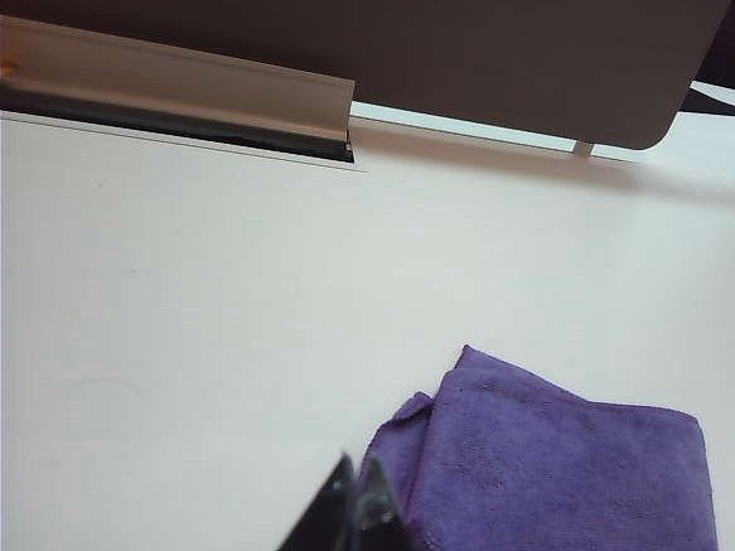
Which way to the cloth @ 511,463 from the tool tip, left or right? right
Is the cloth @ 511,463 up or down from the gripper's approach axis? down
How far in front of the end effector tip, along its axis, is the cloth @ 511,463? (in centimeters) 12.7
